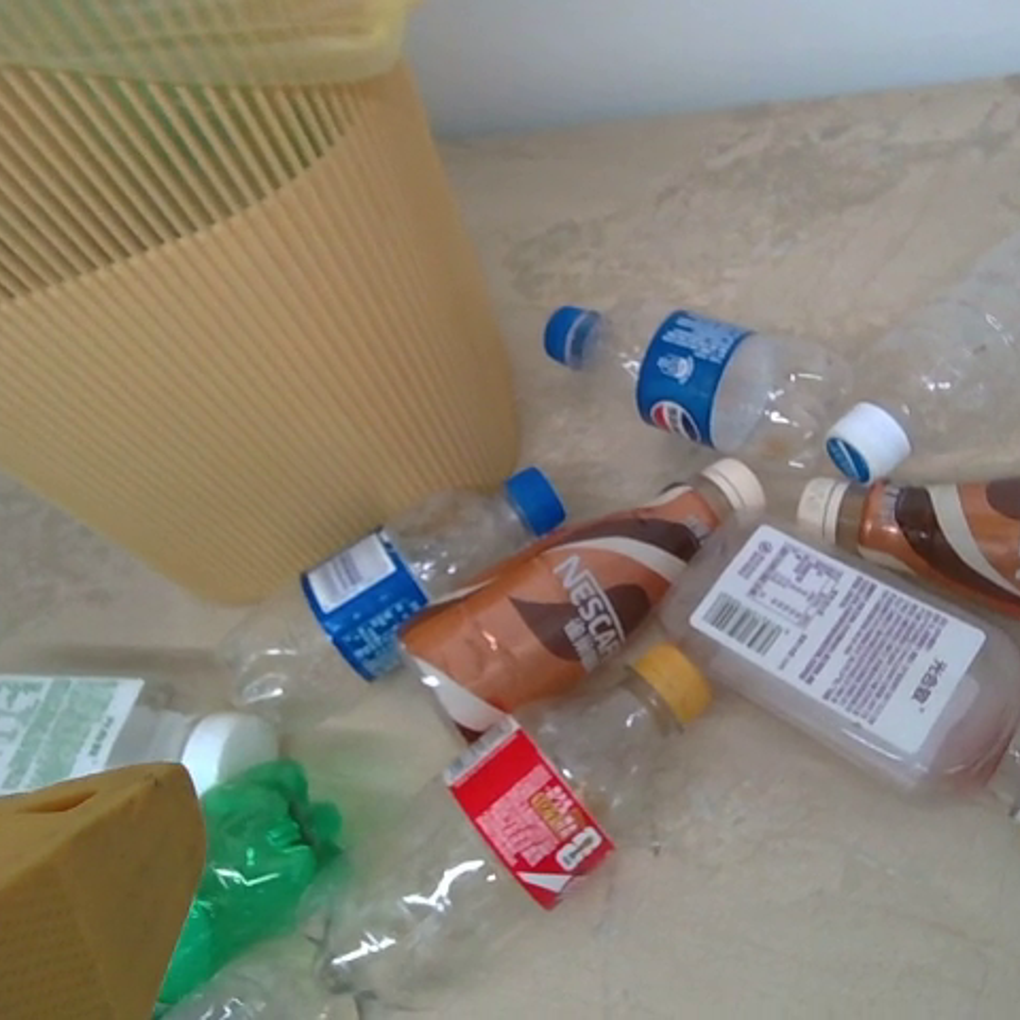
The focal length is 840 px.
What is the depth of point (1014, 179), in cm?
47.6
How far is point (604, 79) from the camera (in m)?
0.604
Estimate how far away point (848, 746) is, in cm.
28.6
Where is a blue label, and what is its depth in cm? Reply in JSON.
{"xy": [691, 349], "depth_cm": 37.4}
